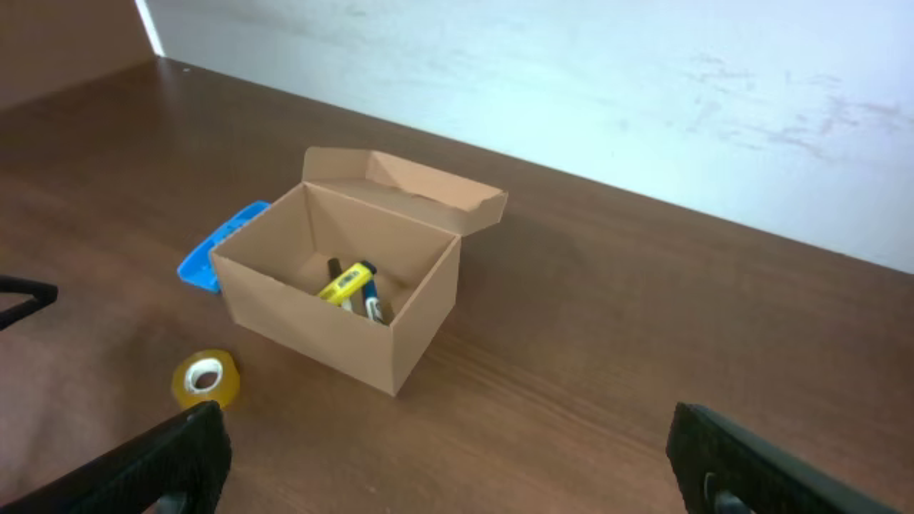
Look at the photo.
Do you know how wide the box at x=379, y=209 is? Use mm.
211 mm

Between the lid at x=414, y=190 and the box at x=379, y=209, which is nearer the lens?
the box

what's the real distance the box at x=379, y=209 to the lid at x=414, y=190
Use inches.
5.0 in

